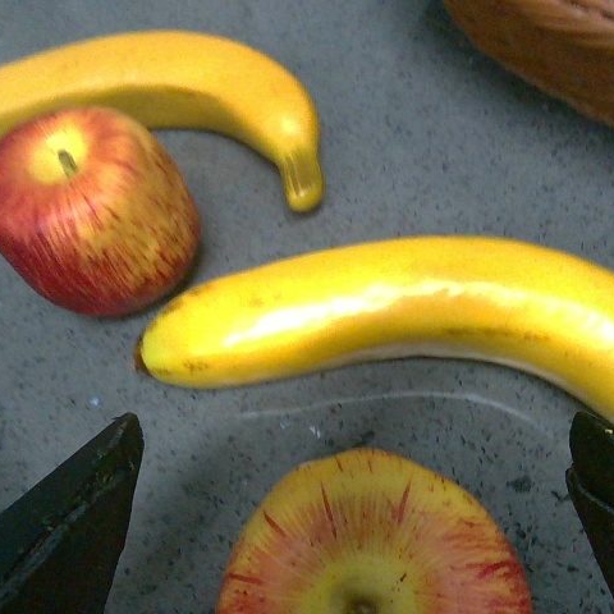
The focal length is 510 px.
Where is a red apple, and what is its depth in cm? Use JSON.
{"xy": [371, 551], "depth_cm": 10.0}
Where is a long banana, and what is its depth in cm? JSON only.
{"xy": [430, 314], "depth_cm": 15.7}
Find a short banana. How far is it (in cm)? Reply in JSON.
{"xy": [136, 82], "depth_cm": 22.5}
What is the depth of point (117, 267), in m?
0.16
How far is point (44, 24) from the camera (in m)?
0.31
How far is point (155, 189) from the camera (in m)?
0.16
